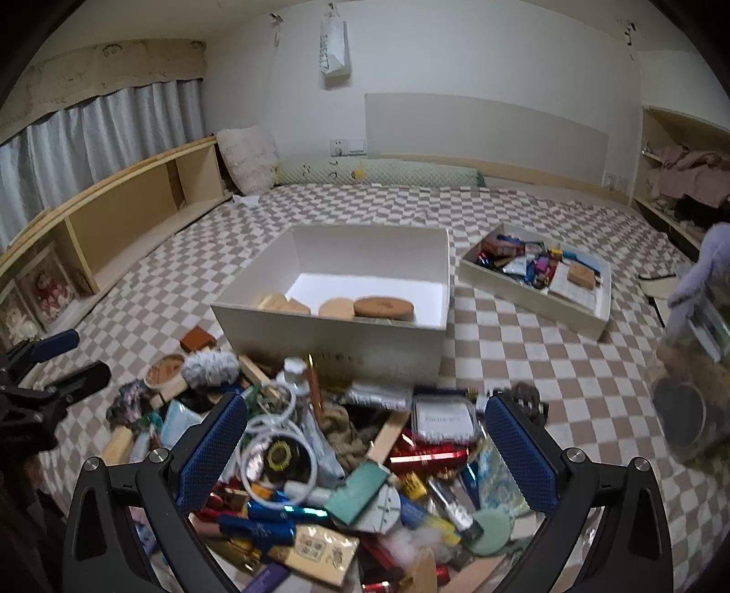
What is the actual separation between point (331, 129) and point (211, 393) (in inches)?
47.42

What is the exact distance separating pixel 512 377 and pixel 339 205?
789 millimetres

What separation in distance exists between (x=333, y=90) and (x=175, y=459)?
1360 mm

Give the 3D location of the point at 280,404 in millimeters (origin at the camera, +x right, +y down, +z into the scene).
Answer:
(-100, 105, 303)

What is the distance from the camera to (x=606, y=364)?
33.3 cm

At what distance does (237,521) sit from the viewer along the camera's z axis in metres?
0.192

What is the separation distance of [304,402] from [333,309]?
0.614 ft

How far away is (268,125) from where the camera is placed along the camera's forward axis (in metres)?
1.088

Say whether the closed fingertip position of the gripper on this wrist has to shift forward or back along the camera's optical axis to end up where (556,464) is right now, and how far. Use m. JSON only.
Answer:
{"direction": "back", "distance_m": 0.070}

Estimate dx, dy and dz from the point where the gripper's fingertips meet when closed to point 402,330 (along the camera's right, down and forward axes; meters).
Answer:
(0.034, -0.020, 0.154)

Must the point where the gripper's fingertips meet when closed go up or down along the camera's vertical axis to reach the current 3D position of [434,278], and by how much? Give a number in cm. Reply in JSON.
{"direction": "up", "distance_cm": 10.3}

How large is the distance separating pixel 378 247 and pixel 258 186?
806 millimetres

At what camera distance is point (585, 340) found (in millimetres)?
380

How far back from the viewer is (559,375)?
33.8 cm

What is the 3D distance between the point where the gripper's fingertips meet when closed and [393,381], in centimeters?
21.6

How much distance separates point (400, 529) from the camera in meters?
0.197

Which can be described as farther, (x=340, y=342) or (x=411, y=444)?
(x=340, y=342)

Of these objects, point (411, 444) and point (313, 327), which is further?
point (313, 327)

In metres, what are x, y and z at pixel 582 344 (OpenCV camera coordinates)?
(0.367, 0.052, 0.376)

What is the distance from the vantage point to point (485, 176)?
1072 millimetres

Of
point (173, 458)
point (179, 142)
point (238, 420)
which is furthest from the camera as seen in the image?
point (179, 142)

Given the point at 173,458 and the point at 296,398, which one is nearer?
the point at 173,458

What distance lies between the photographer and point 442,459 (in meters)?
0.247

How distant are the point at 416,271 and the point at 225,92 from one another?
140.6 cm

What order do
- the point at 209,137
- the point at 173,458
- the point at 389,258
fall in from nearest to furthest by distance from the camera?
the point at 173,458 → the point at 389,258 → the point at 209,137

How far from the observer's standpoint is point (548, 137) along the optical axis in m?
0.874

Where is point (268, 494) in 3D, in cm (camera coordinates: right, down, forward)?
(-9.8, 17.9, 22.5)
